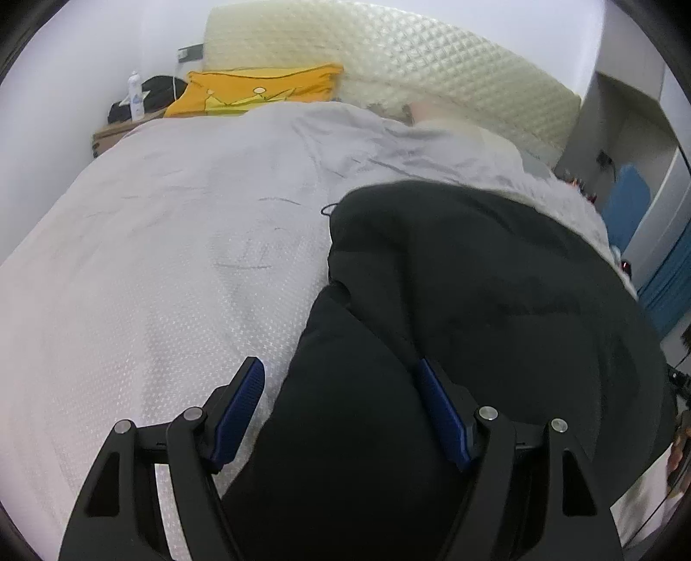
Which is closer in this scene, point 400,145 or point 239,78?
point 400,145

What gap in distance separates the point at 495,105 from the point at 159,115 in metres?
1.369

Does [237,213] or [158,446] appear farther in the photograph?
[237,213]

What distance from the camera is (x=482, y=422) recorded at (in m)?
0.066

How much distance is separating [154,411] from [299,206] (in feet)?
1.050

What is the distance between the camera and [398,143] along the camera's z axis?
0.550 meters

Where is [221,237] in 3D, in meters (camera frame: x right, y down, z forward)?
(-0.157, -0.068, 0.317)

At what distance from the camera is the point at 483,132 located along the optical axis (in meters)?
0.722

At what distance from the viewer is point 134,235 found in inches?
11.92

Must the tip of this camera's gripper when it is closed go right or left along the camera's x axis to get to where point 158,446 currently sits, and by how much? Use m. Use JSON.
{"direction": "left", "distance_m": 0.055}

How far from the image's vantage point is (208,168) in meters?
0.411

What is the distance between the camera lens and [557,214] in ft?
1.880

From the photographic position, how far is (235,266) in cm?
29.3

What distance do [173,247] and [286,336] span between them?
0.681 ft

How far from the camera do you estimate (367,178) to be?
0.460 meters

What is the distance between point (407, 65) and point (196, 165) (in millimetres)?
900

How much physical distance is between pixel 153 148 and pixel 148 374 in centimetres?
58.4

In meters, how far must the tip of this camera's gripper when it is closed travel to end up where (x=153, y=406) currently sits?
0.193

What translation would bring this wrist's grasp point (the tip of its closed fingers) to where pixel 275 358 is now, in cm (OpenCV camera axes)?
(-5.8, 2.5, 9.1)

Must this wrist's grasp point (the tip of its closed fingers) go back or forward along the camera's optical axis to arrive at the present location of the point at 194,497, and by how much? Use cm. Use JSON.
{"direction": "back", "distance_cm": 9.0}

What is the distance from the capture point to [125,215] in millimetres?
324

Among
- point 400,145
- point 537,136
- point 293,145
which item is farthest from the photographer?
point 537,136

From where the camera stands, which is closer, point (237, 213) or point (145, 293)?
point (145, 293)

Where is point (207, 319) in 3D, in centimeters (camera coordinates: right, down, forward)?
(-13.9, 3.0, 25.0)

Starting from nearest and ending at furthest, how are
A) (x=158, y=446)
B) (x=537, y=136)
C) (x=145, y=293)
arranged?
(x=158, y=446), (x=145, y=293), (x=537, y=136)

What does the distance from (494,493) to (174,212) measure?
45.2 cm

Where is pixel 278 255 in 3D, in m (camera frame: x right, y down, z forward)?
(-0.075, -0.042, 0.309)
